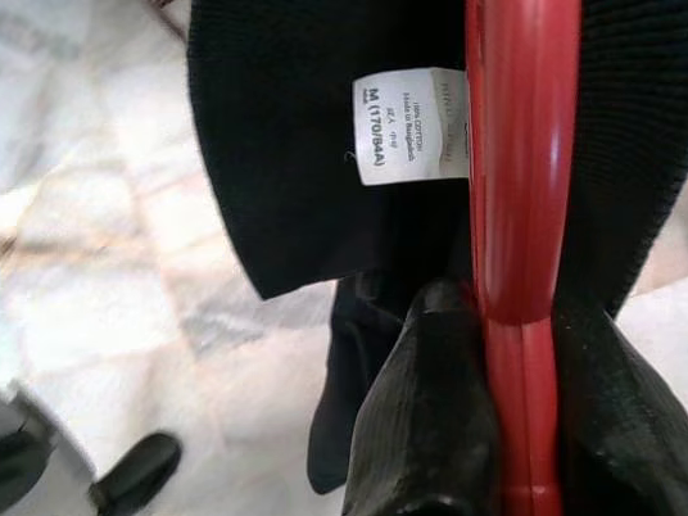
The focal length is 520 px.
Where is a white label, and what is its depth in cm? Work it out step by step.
Position in the image: (411, 112)
Edge pixels: (408, 69), (414, 180)
Size in pixels = sqrt((414 - 408)^2 + (180 - 69)^2) = 111 px
Actual size: about 2.3 cm
Depth = focal length * actual size / size in pixels = 520 * 2.3 / 111 = 10.8 cm
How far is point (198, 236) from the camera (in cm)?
90.1
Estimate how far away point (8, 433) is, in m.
0.39
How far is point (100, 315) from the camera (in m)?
0.82
